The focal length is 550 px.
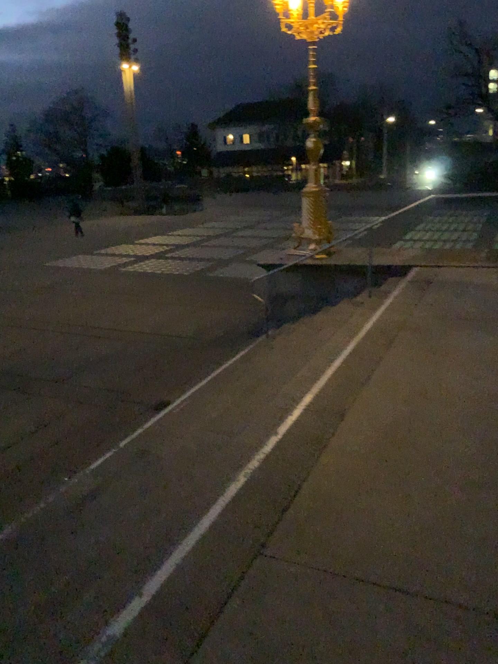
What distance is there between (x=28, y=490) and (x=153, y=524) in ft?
8.03

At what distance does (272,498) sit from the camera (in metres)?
2.58

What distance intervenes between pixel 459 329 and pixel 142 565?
3370 millimetres

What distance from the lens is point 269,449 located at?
9.88 ft

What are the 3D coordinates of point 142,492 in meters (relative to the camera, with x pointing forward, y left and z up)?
(3.27, 0.62, -0.99)

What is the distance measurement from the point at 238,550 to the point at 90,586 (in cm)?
65

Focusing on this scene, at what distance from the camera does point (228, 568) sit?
2152 millimetres

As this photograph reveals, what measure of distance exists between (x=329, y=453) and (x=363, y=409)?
22.7 inches

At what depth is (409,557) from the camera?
7.03 ft

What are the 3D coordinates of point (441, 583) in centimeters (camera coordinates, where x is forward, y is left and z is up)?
(201, -70, -94)

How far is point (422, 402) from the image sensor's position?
3441 mm

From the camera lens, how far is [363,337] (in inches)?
187

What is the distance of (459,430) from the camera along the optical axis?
306cm

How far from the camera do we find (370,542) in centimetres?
224

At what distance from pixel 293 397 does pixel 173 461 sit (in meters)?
0.92

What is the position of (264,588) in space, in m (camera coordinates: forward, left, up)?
(2.04, -0.06, -0.97)

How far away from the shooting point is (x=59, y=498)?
4.06 m
